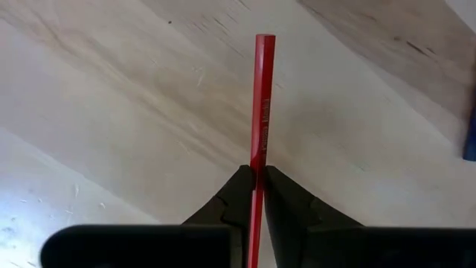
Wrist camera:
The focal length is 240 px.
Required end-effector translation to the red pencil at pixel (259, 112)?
0.2 cm to the left, 3.2 cm up and 0.5 cm back in the hand's frame.
